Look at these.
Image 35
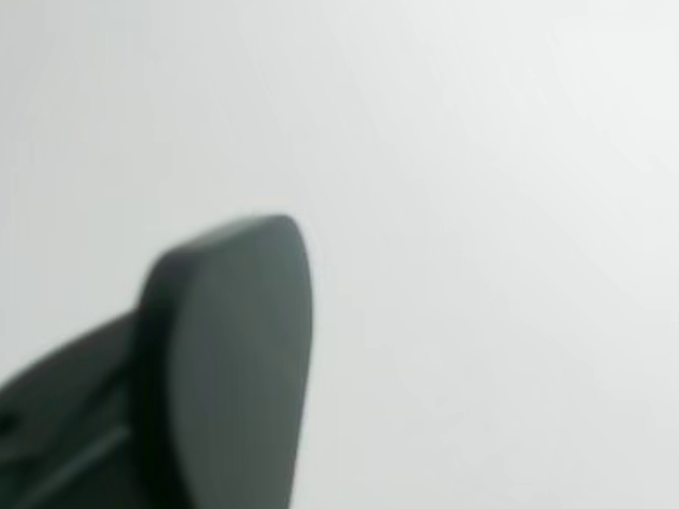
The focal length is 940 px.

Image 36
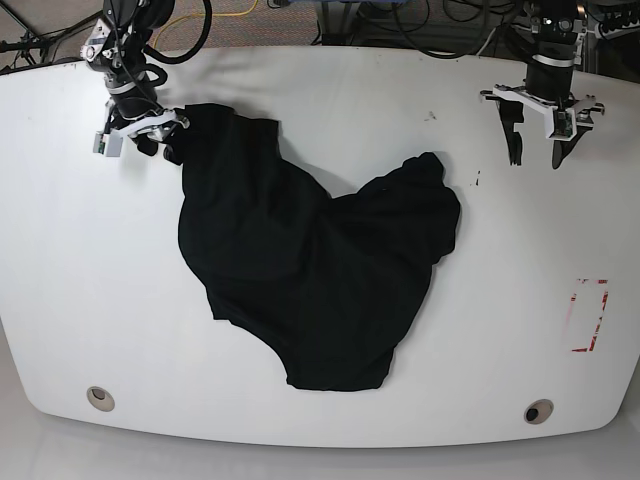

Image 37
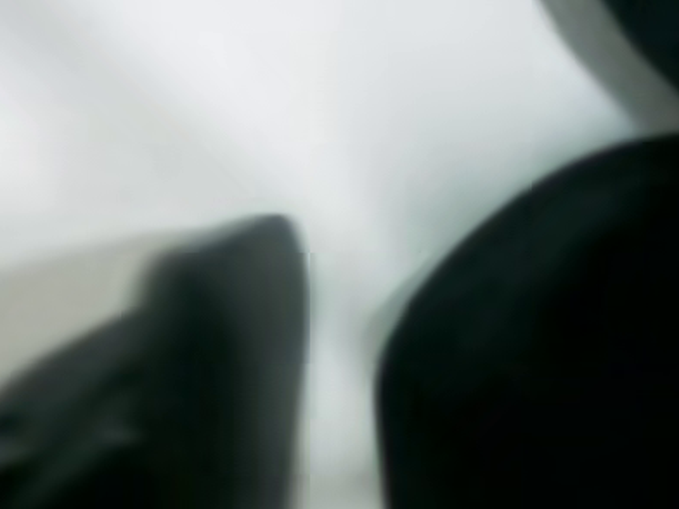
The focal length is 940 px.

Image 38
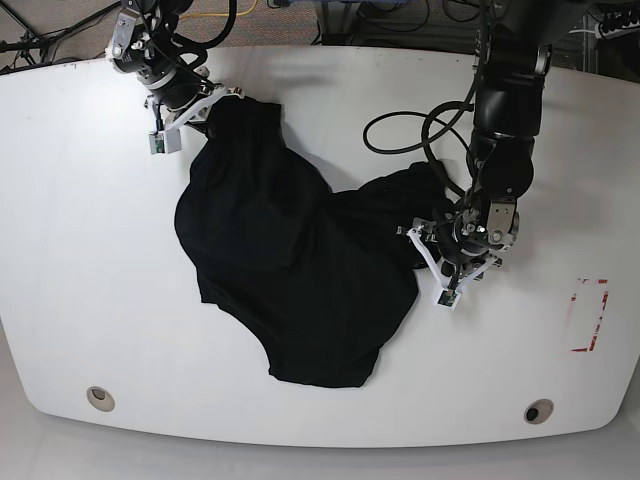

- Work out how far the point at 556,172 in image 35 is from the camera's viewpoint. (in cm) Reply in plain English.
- The point at 556,172 in image 35 has a depth from the camera of 26.1 cm.
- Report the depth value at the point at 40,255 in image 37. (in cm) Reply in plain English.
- The point at 40,255 in image 37 is at a depth of 12.4 cm.
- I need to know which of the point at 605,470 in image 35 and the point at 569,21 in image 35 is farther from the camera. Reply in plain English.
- When the point at 605,470 in image 35 and the point at 569,21 in image 35 are compared by camera distance, the farther is the point at 569,21 in image 35.
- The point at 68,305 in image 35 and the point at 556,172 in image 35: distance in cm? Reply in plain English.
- Straight-line distance, the point at 68,305 in image 35 to the point at 556,172 in image 35: 14.8 cm.
